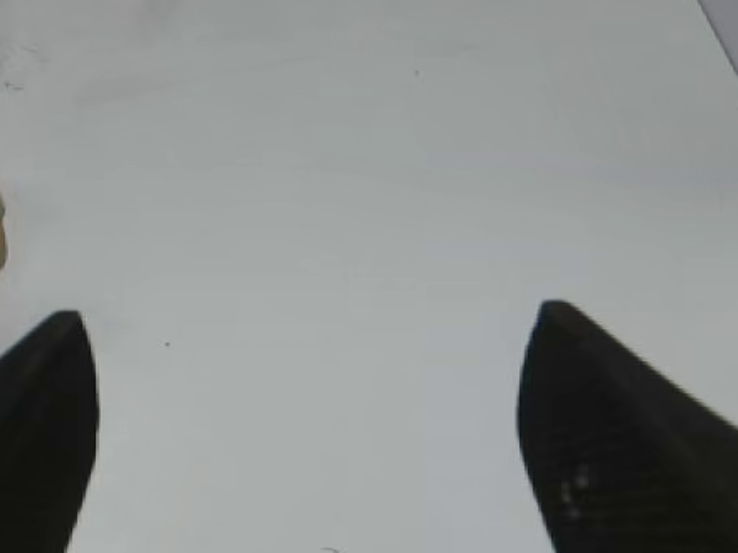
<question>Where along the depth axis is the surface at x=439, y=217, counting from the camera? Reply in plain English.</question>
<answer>I'd say 40.1 centimeters.</answer>
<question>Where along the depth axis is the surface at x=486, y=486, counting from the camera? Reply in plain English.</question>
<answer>I'd say 33.5 centimeters.</answer>
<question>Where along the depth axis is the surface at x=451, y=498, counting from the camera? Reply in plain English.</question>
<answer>I'd say 33.3 centimeters.</answer>
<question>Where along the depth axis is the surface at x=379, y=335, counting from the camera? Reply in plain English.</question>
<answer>I'd say 36.9 centimeters.</answer>
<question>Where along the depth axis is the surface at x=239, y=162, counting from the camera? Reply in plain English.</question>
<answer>I'd say 42.2 centimeters.</answer>
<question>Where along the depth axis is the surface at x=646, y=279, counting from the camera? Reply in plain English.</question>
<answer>I'd say 38.1 centimeters.</answer>
